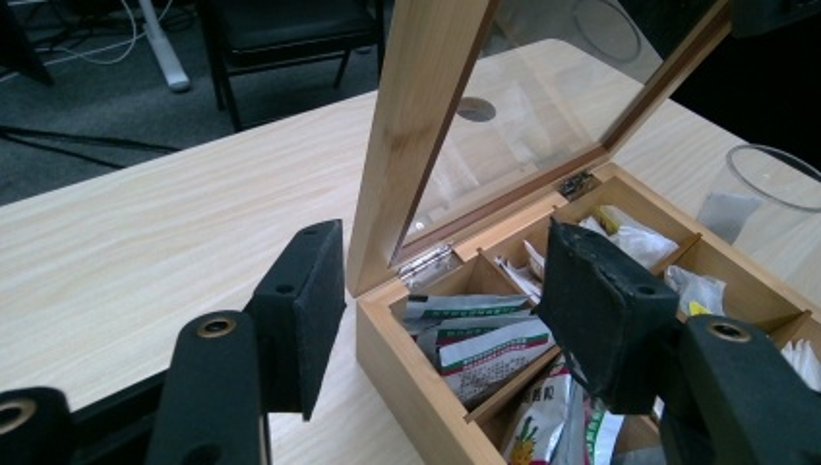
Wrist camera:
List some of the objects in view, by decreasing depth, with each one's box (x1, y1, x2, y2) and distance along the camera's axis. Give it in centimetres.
1. black chair: [196, 0, 385, 132], 96.3 cm
2. clear glass cup: [697, 143, 821, 254], 28.2 cm
3. snack packet: [523, 240, 546, 283], 27.3 cm
4. snack packet: [664, 265, 726, 316], 26.3 cm
5. snack packet: [416, 310, 538, 366], 21.7 cm
6. snack packet: [403, 294, 529, 337], 21.5 cm
7. snack packet: [440, 318, 556, 409], 20.4 cm
8. snack packet: [503, 356, 573, 465], 20.1 cm
9. snack packet: [585, 391, 623, 465], 19.7 cm
10. snack packet: [550, 380, 587, 465], 18.6 cm

